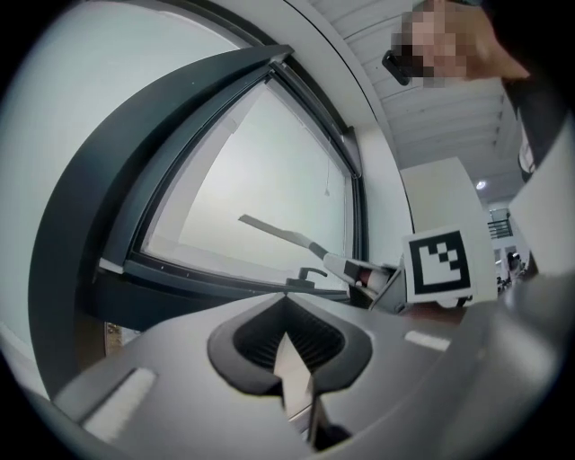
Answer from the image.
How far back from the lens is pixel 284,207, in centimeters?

40.3 cm

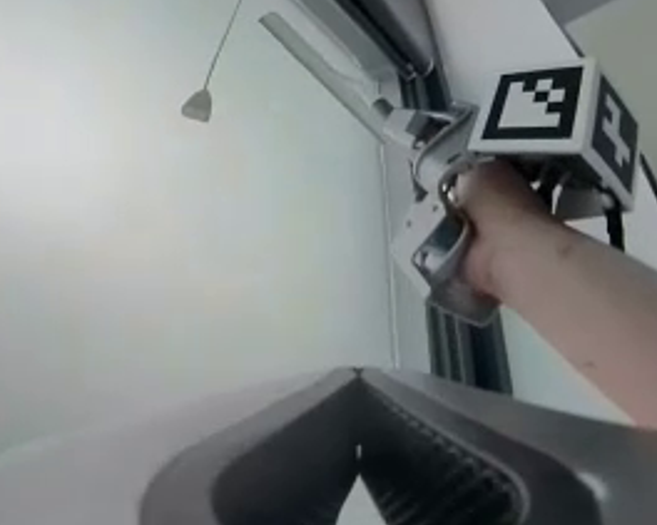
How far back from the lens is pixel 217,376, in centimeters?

27.7 cm

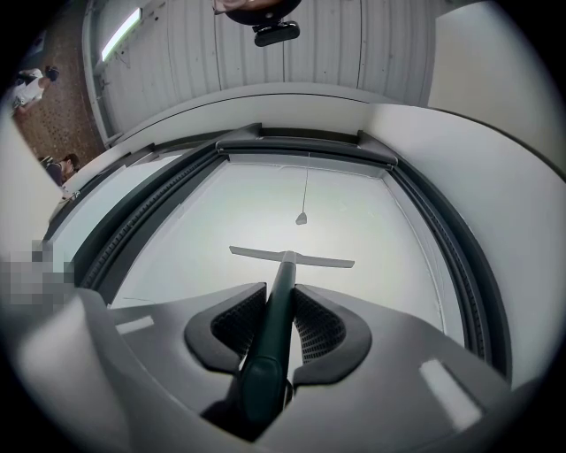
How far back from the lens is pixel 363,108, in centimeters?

77.0 cm

